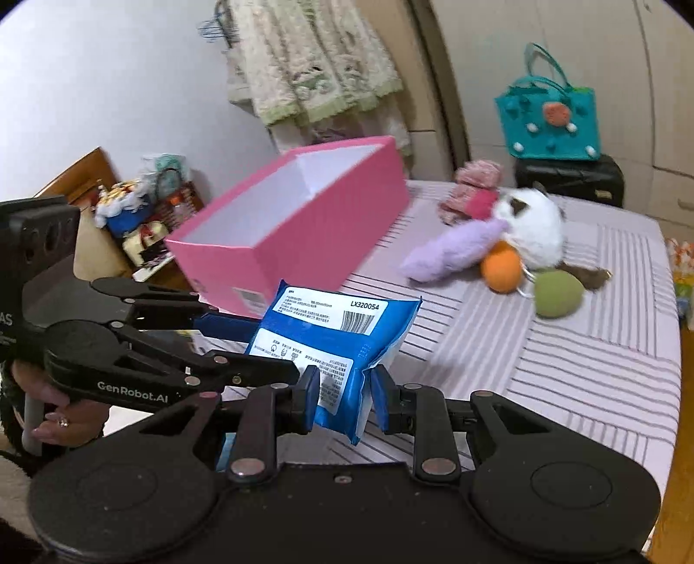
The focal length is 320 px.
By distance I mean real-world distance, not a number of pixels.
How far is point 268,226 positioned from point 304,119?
2.159 feet

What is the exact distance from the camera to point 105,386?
0.355 ft

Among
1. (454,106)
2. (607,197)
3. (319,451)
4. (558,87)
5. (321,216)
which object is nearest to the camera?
(319,451)

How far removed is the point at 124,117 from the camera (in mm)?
997

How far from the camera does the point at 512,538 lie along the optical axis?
3.4 centimetres

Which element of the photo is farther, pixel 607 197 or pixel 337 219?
pixel 607 197

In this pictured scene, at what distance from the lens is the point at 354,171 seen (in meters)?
0.35

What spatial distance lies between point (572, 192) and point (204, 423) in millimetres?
986

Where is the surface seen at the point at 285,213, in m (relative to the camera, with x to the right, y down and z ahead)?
(-0.098, -0.151, 0.540)

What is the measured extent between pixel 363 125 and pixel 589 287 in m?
1.20

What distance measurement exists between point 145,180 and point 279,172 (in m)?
0.92

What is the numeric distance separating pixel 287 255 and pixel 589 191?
86.2 cm

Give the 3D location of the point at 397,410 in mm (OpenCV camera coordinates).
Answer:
(18, 35, 100)

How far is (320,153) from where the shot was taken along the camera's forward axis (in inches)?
19.58

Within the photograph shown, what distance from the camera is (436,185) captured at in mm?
496

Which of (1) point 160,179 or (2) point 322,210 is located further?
(1) point 160,179

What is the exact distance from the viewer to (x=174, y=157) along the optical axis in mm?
1144

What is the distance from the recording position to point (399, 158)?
42.4 cm

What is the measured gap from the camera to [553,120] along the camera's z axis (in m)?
0.62

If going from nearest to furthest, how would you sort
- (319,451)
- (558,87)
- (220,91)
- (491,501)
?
(491,501)
(319,451)
(558,87)
(220,91)

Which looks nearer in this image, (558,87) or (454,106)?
(558,87)

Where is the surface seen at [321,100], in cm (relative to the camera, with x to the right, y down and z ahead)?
(-7.0, -66.6, 92.3)

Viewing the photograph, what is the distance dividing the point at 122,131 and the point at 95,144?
13.7 cm
